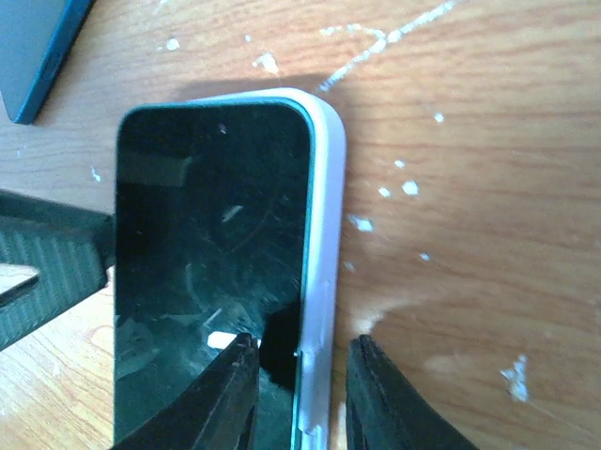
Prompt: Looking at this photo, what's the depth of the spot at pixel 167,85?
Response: Its depth is about 13.7 cm.

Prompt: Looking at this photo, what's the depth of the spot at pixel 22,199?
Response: Its depth is about 12.2 cm.

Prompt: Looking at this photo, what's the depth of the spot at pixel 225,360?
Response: Its depth is about 7.5 cm.

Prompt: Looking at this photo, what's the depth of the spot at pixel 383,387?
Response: Its depth is about 6.4 cm.

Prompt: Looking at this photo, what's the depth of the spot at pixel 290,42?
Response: Its depth is about 10.6 cm.

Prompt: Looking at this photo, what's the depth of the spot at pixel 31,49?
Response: Its depth is about 18.0 cm.

